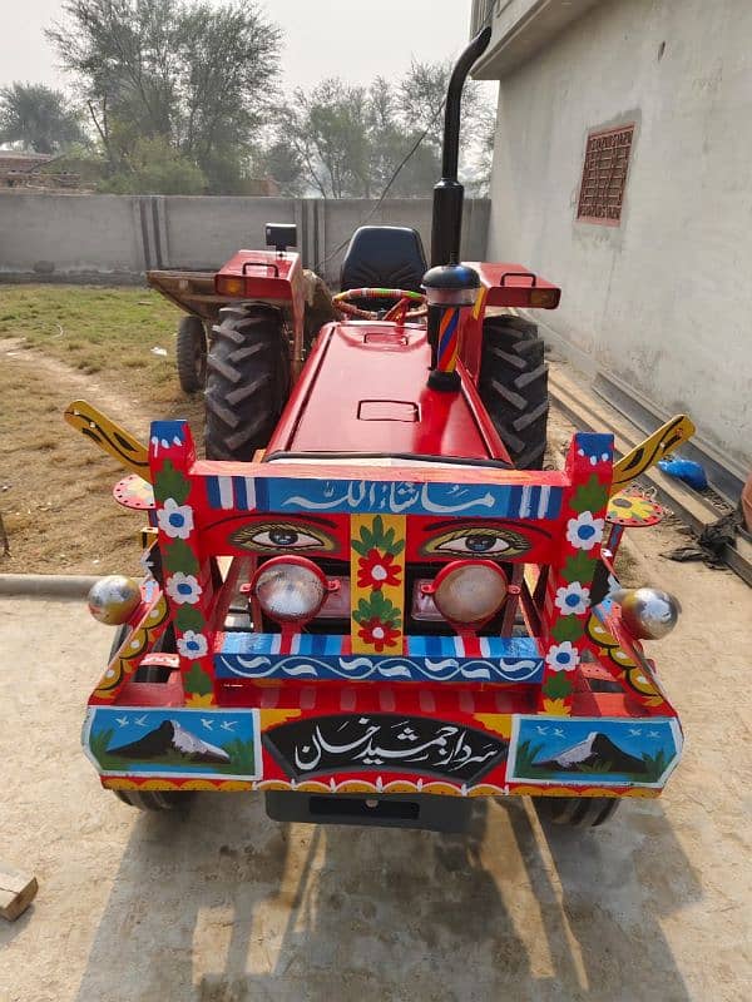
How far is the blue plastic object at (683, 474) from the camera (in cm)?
485.5
